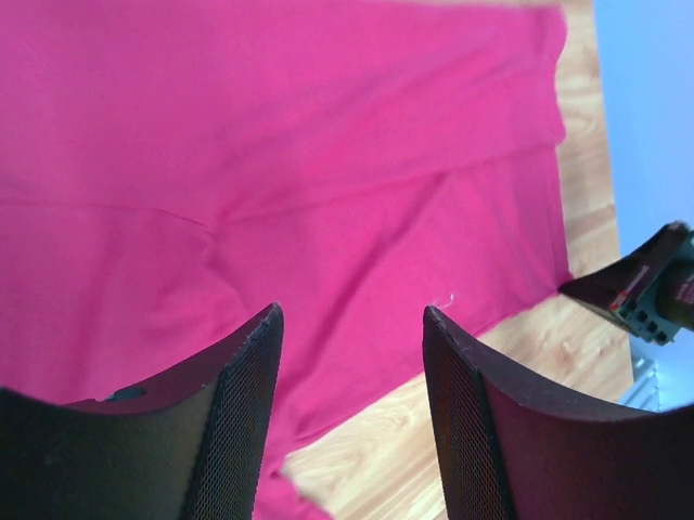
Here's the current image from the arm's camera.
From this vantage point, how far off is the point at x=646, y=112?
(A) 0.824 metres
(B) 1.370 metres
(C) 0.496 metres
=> C
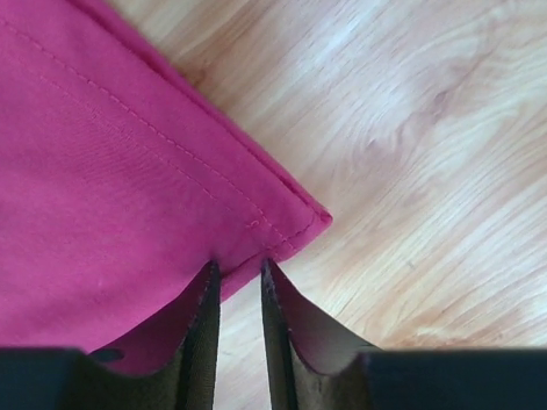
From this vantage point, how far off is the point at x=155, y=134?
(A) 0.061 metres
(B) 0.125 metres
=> B
